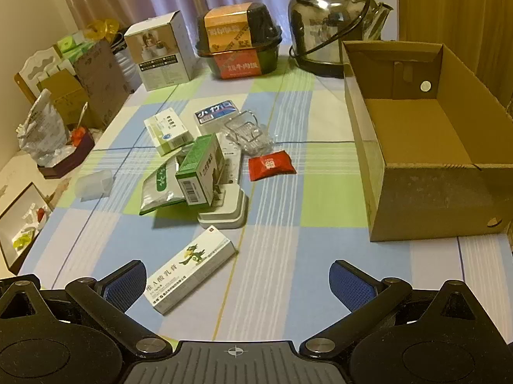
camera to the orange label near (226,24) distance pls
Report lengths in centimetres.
56 cm
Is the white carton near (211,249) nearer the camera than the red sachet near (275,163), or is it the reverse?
the white carton
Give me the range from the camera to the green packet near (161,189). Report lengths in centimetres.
41 cm
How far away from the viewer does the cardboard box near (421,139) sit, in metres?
0.42 m
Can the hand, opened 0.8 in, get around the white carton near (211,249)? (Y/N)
N
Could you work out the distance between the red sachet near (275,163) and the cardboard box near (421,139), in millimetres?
265 mm
